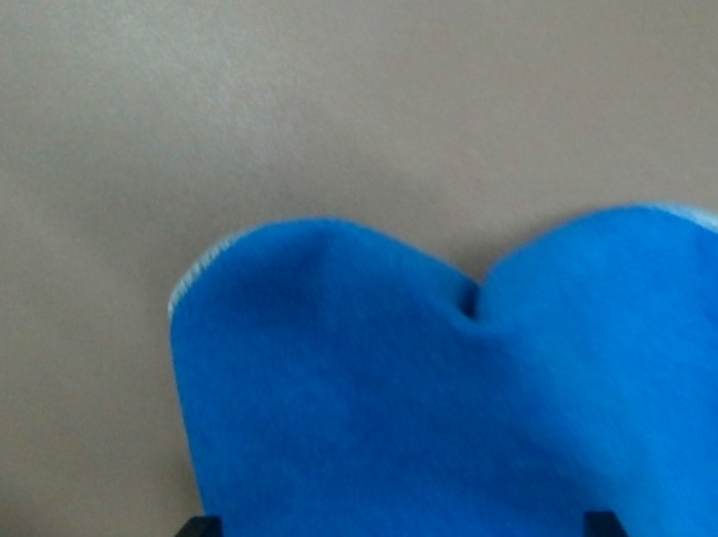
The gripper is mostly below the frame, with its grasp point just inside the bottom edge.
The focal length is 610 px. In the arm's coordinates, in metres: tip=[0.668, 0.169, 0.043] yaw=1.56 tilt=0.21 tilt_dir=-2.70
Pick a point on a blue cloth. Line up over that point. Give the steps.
Blue cloth: at (408, 430)
Going straight down, the gripper lands at: (419, 496)
Error right in the picture ≈ -0.003 m
Error up in the picture ≈ 0.021 m
Picture right, in the arm's axes = (cos(yaw), sin(yaw)) = (cos(1.56), sin(1.56)) = (0.011, 1.000)
Picture up, in the arm's axes = (-sin(yaw), cos(yaw)) = (-1.000, 0.011)
Move = error right × picture right + error up × picture up = -0.003 × (0.011, 1.000) + 0.021 × (-1.000, 0.011) = (-0.021, -0.003) m
Target = tip + move = (0.668, 0.169) + (-0.021, -0.003) = (0.647, 0.166) m
Distance to move = √((-0.021)² + (-0.003)²) = 0.021 m
Lined up to begin with (within 0.02 m)? 0.021 ≥ 0.02, so no
